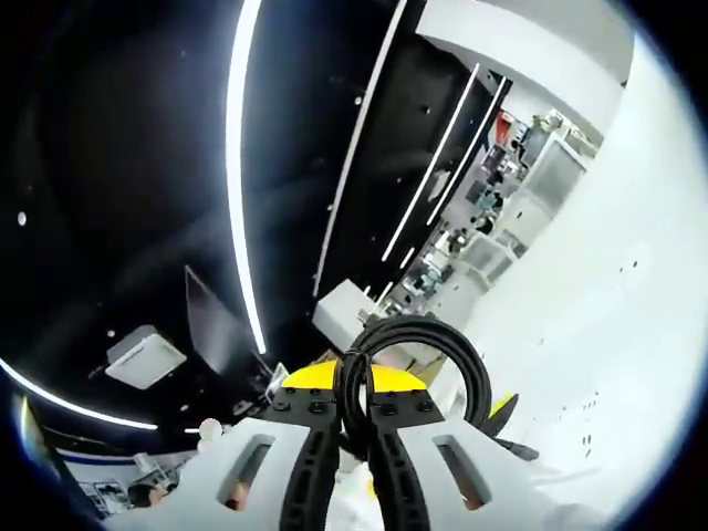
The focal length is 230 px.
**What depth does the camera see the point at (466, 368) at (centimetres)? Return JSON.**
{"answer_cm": 11.7}

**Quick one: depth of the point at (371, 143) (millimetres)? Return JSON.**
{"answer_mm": 3054}

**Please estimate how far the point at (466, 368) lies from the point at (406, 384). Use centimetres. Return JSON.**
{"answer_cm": 5.5}

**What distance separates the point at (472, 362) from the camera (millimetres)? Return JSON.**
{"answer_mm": 116}

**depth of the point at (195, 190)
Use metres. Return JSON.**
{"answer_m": 1.739}

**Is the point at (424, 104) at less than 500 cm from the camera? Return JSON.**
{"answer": true}

